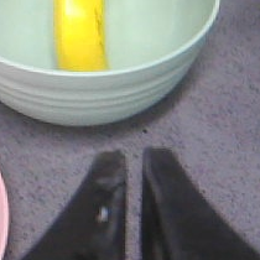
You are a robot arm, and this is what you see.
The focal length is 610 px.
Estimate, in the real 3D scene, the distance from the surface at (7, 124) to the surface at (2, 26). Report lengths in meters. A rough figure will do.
0.08 m.
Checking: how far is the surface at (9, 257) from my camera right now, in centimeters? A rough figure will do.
38 cm.
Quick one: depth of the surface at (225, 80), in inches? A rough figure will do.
20 in.
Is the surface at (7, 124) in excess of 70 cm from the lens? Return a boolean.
False
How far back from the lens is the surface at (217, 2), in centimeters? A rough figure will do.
40 cm.
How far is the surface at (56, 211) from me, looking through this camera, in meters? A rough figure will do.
0.40 m.
